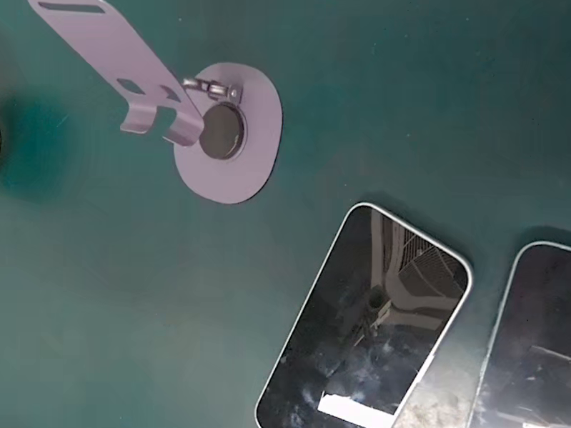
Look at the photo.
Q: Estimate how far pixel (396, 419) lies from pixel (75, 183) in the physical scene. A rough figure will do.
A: 29 cm
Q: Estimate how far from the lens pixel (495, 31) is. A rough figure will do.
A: 24 cm
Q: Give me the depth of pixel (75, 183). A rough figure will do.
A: 38 cm
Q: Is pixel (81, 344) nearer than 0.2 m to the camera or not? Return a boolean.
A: false
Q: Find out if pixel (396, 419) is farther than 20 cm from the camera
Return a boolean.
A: true
